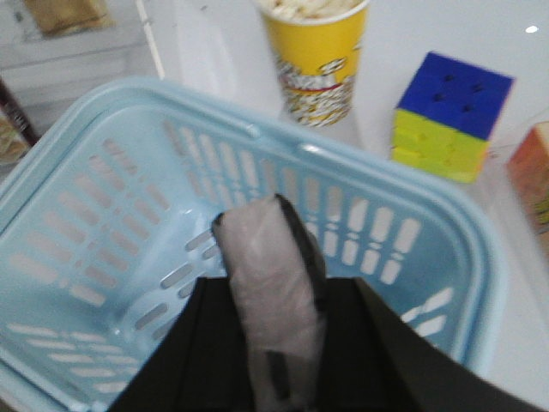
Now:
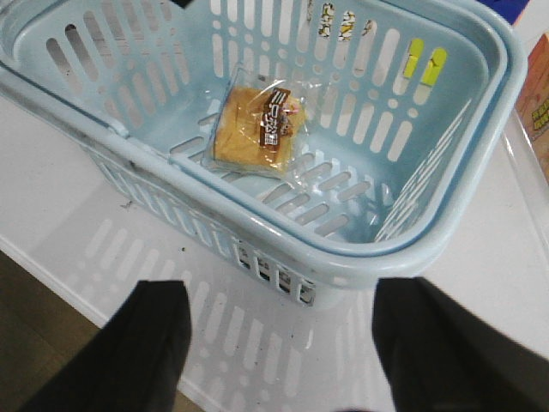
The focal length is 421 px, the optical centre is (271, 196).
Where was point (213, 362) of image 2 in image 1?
out of view
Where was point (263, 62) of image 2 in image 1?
[239, 196]
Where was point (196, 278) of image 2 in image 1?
out of view
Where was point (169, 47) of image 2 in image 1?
[141, 192]
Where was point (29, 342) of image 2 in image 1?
hidden
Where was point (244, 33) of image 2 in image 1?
[214, 172]
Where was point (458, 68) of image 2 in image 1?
[434, 241]
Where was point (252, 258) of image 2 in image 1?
out of view
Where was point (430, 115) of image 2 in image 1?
[417, 261]
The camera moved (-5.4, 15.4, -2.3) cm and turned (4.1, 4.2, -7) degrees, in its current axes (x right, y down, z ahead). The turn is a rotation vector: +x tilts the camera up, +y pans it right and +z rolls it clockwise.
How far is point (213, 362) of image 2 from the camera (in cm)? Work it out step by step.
Same point in image 1: out of view, so can't triangulate
Depth ≈ 34.6 cm
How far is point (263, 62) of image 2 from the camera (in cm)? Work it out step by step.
Same point in image 1: (239, 196)
Lens distortion: small
Corrected for the turn = (239, 196) rotated by (-4.1, -4.2, 7) degrees = (206, 220)
Shift in y = 220 - 62 = 158 px
Pixels from centre = 220 - 196 = 24 px
Depth = (focal length · move down - pixels from centre · move ahead) / shift = (421 · 15.4 - 24 · (-2.3)) / 158 = (6483.4 - (-55.2)) / 158 = 6538.6 / 158 = 41.4 cm
